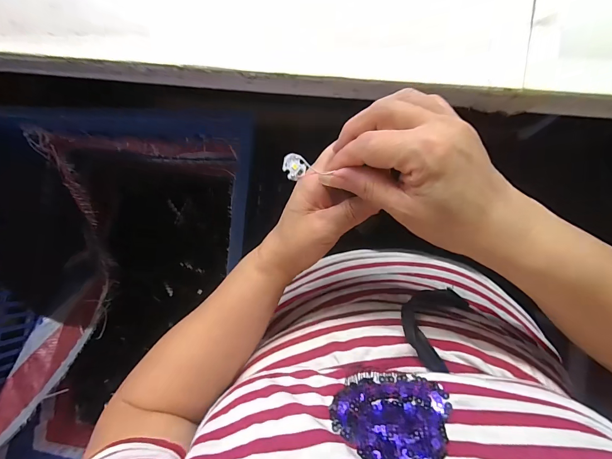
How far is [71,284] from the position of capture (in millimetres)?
837

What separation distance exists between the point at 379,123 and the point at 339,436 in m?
0.188

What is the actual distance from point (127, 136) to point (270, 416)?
0.612m

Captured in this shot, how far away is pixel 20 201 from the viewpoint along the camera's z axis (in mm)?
729

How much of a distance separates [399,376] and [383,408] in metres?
0.022

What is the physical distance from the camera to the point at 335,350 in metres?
0.255

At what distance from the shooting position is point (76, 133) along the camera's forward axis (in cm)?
62.0

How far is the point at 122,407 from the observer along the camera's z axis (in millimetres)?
276

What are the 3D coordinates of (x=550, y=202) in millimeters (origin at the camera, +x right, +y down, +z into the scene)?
(685, -76, 881)

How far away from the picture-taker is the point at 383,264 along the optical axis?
34.7 centimetres

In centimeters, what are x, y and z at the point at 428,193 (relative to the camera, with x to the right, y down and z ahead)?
(6.9, -2.0, 17.6)

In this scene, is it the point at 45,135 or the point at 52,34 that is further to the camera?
the point at 45,135

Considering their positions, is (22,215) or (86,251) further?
(86,251)

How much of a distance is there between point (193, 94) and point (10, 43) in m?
0.261

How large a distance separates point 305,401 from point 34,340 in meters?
0.897

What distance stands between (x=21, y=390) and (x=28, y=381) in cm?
2.1

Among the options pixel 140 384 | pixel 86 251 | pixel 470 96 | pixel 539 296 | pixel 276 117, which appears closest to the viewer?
pixel 539 296

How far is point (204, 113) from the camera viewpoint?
54.9cm

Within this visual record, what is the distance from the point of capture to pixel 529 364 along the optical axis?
0.803ft

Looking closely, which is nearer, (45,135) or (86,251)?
(45,135)

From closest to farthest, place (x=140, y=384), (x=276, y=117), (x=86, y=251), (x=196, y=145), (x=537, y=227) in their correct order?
(x=537, y=227), (x=140, y=384), (x=276, y=117), (x=196, y=145), (x=86, y=251)

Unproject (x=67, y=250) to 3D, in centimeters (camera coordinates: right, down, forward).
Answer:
(-62.8, 5.7, 82.8)

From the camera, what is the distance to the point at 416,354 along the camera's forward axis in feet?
0.776
